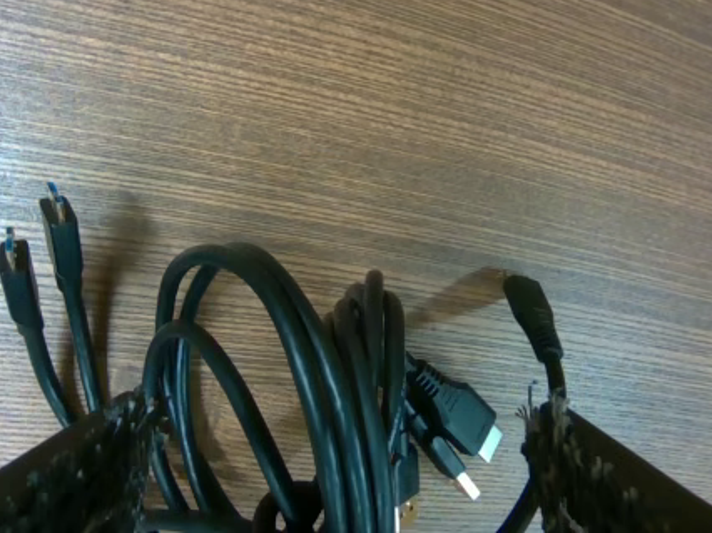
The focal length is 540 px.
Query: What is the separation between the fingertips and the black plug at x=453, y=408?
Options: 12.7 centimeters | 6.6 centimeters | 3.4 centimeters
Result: 12.7 centimeters
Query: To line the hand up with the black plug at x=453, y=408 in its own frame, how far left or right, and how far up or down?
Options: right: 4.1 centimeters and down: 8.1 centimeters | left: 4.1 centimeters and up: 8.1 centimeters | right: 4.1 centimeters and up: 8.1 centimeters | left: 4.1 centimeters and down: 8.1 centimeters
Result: right: 4.1 centimeters and down: 8.1 centimeters
